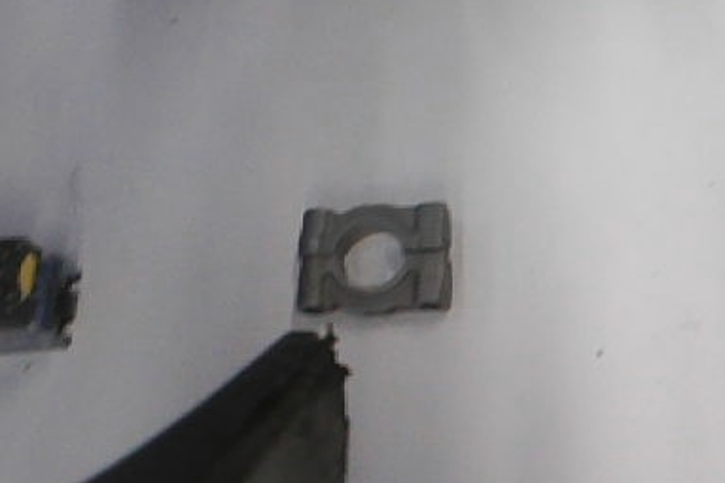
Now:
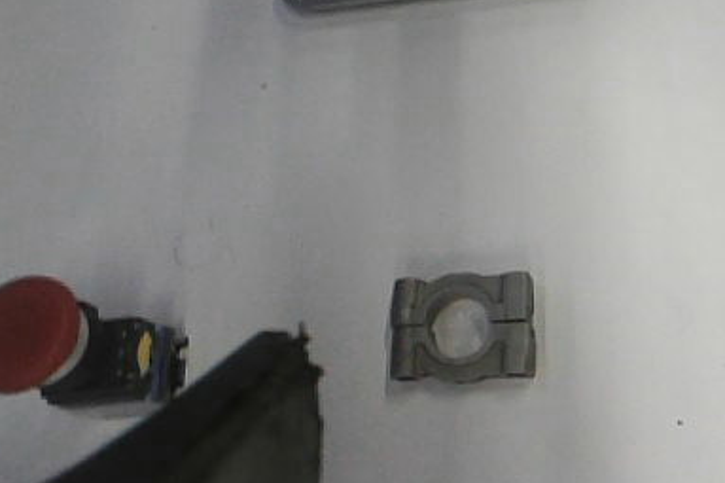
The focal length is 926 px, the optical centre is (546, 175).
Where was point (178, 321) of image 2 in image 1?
[72, 251]
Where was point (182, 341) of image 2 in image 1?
[76, 274]
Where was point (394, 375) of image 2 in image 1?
[301, 307]
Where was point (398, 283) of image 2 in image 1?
[308, 213]
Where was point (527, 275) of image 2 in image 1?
[443, 206]
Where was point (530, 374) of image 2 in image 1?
[445, 305]
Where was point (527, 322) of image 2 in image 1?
[442, 253]
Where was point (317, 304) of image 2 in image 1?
[222, 235]
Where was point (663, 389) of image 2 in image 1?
[581, 318]
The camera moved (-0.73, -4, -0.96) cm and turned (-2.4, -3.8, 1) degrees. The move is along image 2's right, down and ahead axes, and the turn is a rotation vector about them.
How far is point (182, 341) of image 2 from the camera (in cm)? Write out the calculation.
In image 1: (76, 274)
Lens distortion: small
With the camera's turn undone = (76, 274) rotated by (2.4, 3.8, -1) degrees = (154, 240)
Shift in y = 240 - 341 = -101 px
Pixels from centre = 240 - 175 = 65 px
Depth = (focal length * move down - pixels from centre * move ahead) / shift = (926 * (-4) - 65 * (-0.96)) / (-101) = (-3704 - (-62.4)) / (-101) = -3641.6 / (-101) = 36.1 cm
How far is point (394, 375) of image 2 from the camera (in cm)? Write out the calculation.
In image 1: (301, 307)
Lens distortion: small
With the camera's turn undone = (301, 307) rotated by (2.4, 3.8, -1) degrees = (369, 270)
Shift in y = 270 - 375 = -105 px
Pixels from centre = 270 - 175 = 95 px
Depth = (focal length * move down - pixels from centre * move ahead) / shift = (926 * (-4) - 95 * (-0.96)) / (-105) = (-3704 - (-91.2)) / (-105) = -3612.8 / (-105) = 34.4 cm
